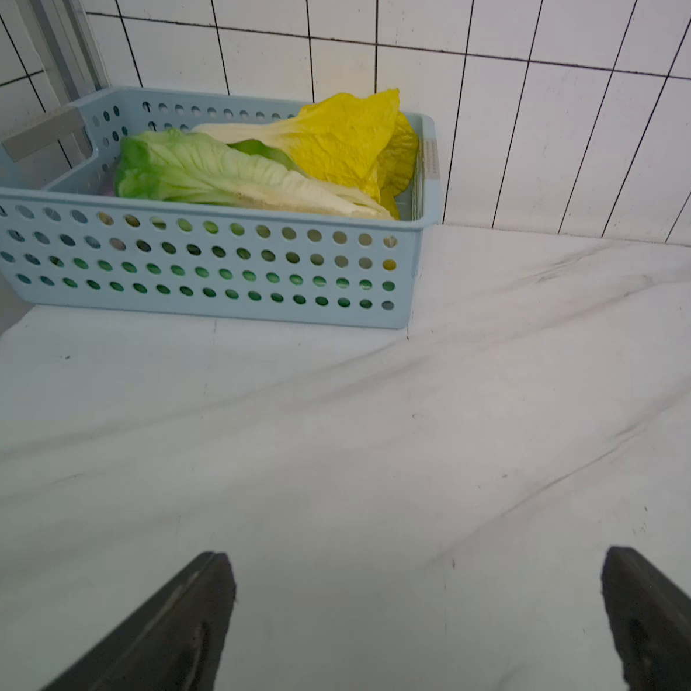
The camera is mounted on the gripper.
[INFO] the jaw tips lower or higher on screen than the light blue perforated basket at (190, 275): Lower
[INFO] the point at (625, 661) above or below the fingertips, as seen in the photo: Below
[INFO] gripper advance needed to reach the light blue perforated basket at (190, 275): 19 centimeters
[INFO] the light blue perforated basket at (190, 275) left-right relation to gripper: Left
